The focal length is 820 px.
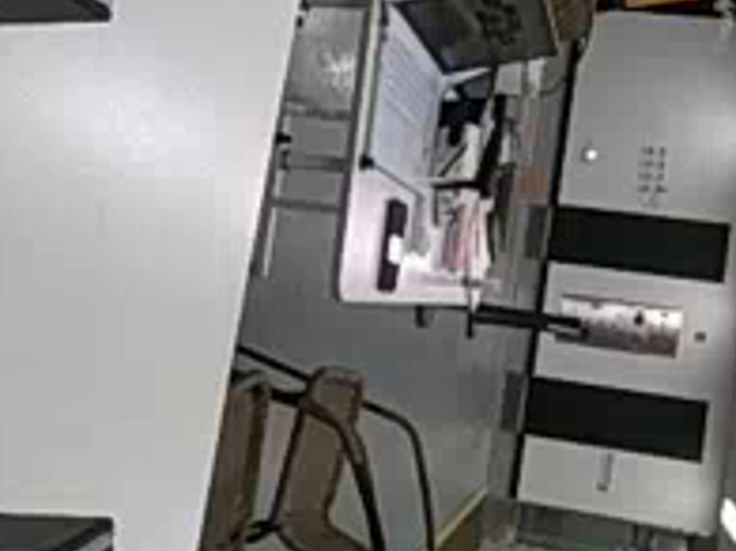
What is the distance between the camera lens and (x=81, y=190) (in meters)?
0.48

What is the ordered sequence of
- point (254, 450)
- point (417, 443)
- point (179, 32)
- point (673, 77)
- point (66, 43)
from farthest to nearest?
point (673, 77) > point (417, 443) > point (254, 450) > point (179, 32) > point (66, 43)

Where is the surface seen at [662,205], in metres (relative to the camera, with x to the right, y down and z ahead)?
(3.393, -0.805, 9.070)

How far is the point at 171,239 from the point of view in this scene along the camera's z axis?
1.862 ft

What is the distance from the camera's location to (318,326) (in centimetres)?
344.5

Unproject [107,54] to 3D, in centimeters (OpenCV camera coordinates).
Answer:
(-14.3, -12.4, 48.0)

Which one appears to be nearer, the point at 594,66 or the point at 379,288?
the point at 379,288

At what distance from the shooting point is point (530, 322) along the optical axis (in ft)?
15.62

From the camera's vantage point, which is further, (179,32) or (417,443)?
(417,443)

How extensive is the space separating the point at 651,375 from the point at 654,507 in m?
1.55

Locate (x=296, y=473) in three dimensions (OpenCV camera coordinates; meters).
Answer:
(-0.156, 0.454, 1.924)

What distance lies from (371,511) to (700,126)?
27.510ft

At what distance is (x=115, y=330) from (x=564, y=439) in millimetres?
9625

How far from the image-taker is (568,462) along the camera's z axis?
9.60 m

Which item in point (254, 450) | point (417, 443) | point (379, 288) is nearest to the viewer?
point (379, 288)

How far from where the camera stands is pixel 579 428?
9.56 meters

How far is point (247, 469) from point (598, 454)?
856.3 centimetres

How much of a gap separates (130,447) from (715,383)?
31.360 feet

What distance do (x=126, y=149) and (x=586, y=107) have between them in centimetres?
935.5

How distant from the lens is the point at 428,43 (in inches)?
55.11

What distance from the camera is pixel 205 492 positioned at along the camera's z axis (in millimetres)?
650

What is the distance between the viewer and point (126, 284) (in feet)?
1.73

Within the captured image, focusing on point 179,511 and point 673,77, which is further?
point 673,77
